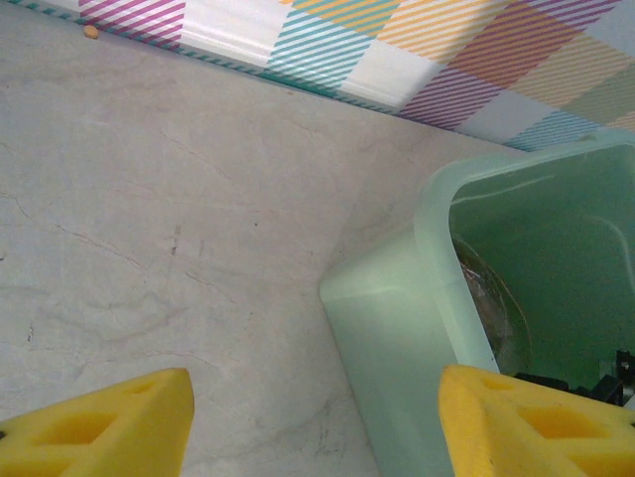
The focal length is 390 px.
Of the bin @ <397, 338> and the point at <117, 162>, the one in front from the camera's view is the bin @ <397, 338>.
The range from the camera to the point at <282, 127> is 0.402 m.
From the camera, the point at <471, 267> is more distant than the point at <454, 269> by 0.209 m.
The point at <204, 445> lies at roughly 0.296 m from the camera.
